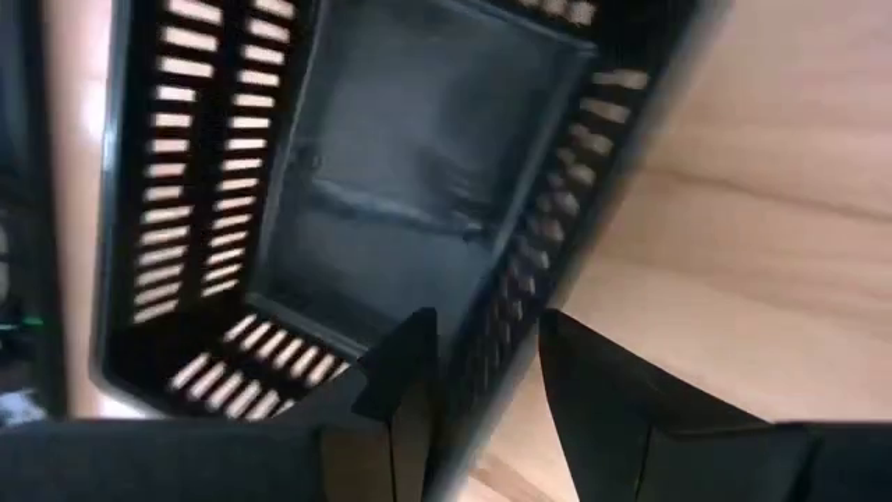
**Question:** Side of the black basket located at (x=367, y=154) with respect to the end effector: left or right? Reply in plain English.
**Answer:** To grasp the black basket located at (x=367, y=154), the jaws have to slide left.

**Question:** What is the remaining forward travel for the fingers to reach the black basket located at (x=367, y=154) (inches)? Reply in plain English.
**Answer:** Looking down the gripper's axis, the fingertips are behind the black basket located at (x=367, y=154) by 2.4 in.

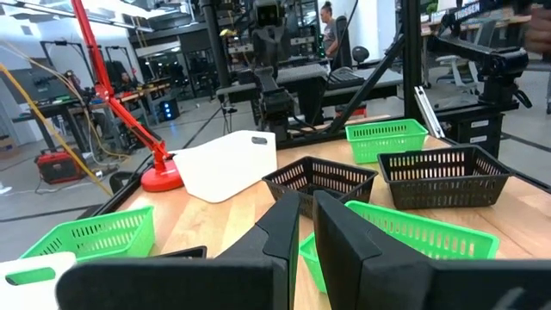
**Question:** Side of the black basket located at (x=312, y=175) with respect to the end effector: left or right? Reply in plain English.
**Answer:** To grasp the black basket located at (x=312, y=175), the jaws have to slide right.

**Question:** What is the remaining forward travel for the fingers to reach the black basket located at (x=312, y=175) (inches)? Reply in plain English.
**Answer:** Looking down the gripper's axis, the fingertips are behind the black basket located at (x=312, y=175) by 15.3 in.

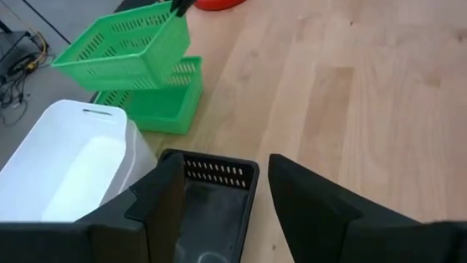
**Question:** What is the remaining forward travel for the fingers to reach the black basket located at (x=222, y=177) (inches)? Reply in plain English.
**Answer:** Looking down the gripper's axis, the fingertips are behind the black basket by 7.3 in.

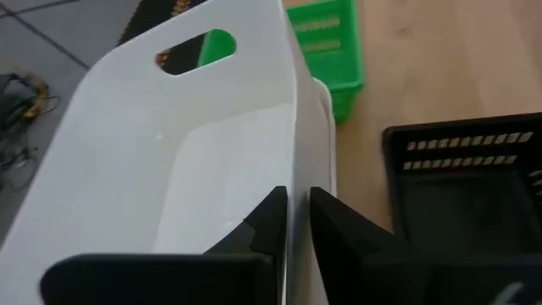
**Question:** What is the remaining forward travel for the fingers to reach the black basket located at (x=463, y=164) (inches)? Reply in plain English.
**Answer:** Looking down the gripper's axis, the fingertips are behind the black basket located at (x=463, y=164) by 4.0 in.

